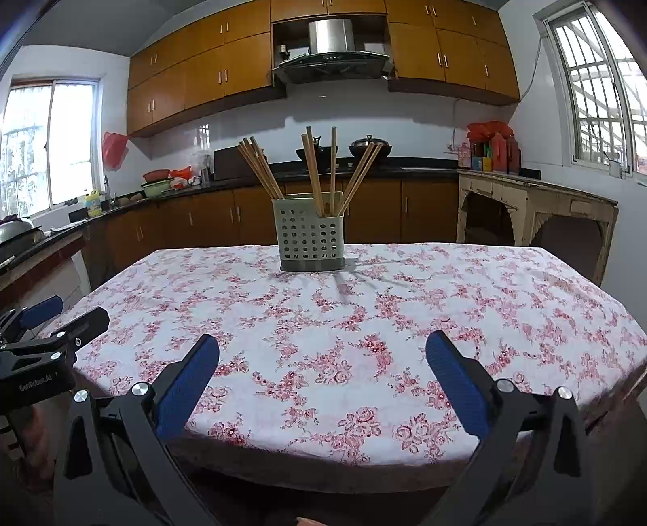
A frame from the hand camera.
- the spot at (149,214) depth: 1.6 m
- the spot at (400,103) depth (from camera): 1.8 m
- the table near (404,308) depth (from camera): 0.4 m
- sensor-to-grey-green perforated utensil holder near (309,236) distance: 0.5 m
